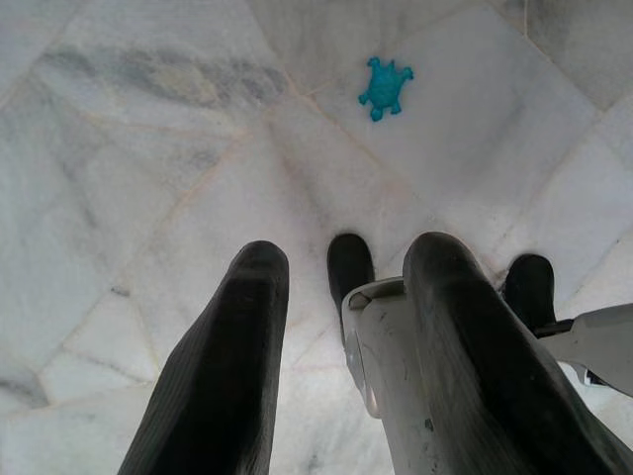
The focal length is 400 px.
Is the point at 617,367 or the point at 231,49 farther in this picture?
the point at 231,49

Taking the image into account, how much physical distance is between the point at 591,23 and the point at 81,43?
793 millimetres

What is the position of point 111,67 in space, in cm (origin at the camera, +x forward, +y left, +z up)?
(63.4, 32.8, 26.5)

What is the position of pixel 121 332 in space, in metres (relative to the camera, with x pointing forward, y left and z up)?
(0.661, 0.326, -0.155)

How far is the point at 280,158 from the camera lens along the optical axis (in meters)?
0.634

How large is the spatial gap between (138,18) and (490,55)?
548 mm

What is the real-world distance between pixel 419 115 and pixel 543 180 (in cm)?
22.0

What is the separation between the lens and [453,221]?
0.639 meters

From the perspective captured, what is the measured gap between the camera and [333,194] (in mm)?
636

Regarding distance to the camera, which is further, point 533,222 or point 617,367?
point 533,222

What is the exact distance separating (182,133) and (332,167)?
0.242 metres

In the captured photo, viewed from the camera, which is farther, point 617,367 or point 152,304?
point 152,304

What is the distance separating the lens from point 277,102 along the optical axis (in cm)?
62.9

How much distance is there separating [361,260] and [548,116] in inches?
14.51

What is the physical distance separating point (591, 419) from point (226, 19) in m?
0.698

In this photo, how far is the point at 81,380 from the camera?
2.199 ft

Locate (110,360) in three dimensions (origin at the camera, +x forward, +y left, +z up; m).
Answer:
(0.666, 0.346, -0.204)

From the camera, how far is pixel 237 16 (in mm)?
626

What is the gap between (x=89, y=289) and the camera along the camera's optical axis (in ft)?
2.162

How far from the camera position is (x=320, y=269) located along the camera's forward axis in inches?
25.41

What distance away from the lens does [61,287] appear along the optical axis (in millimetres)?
661
